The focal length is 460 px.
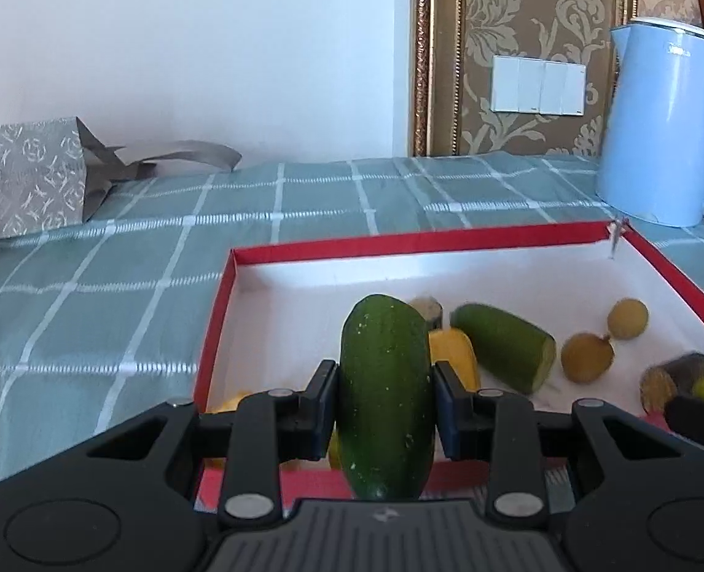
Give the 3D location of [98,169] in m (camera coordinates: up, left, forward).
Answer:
(0.132, 0.303, 0.474)

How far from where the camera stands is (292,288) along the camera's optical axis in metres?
0.336

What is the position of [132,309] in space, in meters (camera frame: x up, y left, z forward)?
(-0.019, 0.168, 0.322)

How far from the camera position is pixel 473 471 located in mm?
170

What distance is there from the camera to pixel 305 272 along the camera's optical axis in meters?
0.335

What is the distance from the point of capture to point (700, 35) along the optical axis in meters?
0.337

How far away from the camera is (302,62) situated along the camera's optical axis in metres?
0.684

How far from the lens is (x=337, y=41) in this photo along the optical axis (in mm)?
672

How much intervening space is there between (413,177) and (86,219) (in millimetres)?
389

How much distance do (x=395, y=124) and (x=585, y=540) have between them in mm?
756

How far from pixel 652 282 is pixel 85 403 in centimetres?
40.8

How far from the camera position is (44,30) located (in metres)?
0.574

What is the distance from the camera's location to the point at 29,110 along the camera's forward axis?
639 mm

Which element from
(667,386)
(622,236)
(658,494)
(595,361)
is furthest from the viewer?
(622,236)

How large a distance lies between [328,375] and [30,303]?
33.4cm

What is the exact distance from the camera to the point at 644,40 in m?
0.379

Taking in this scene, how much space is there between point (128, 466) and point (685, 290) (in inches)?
13.55

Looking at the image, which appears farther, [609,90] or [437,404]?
[609,90]

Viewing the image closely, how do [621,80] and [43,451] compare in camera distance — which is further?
[621,80]

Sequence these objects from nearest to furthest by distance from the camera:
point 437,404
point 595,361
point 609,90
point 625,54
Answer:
point 437,404, point 595,361, point 625,54, point 609,90

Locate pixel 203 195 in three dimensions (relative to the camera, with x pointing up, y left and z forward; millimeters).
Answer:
(104, 175, 510)

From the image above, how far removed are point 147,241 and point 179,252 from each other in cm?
5.1

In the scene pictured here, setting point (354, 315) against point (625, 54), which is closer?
point (354, 315)
